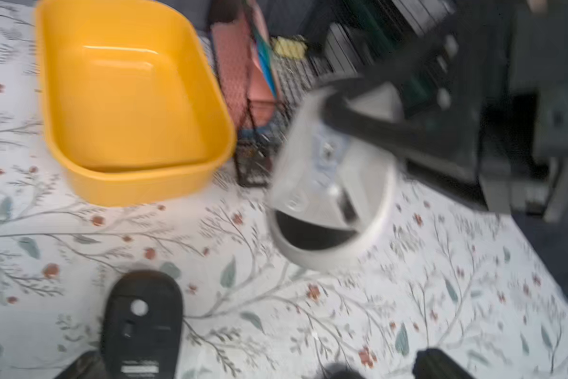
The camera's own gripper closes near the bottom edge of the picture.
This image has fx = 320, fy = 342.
Approach-axis distance from fingertips to the pale grey mouse near (333, 190), please. about 7.1 cm
Is the pale grey mouse near (333, 190) to your left, gripper-wise? nope
